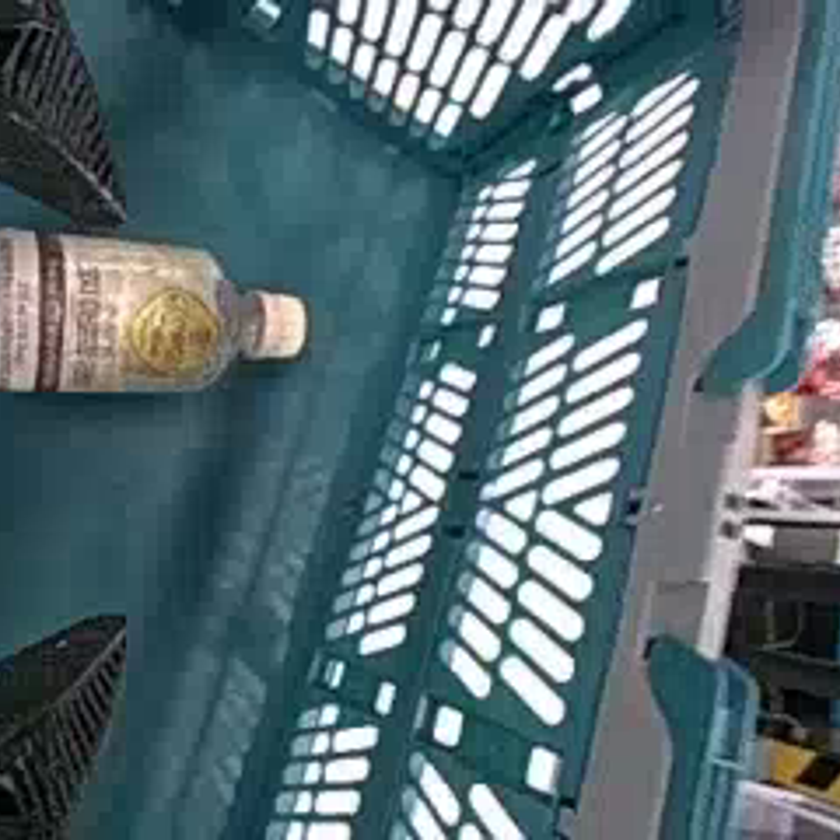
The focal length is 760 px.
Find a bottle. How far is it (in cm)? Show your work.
Pixel: (117, 316)
Opposite edges: (145, 246), (145, 390)
Apparent size = 390 − 246 = 144 px
Actual size ≈ 5.9 cm
Distance = focal length × actual size / apparent size = 760 × 5.9 / 144 = 31.1 cm
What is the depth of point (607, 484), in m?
0.258
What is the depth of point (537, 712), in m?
0.247
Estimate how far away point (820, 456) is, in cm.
131.1
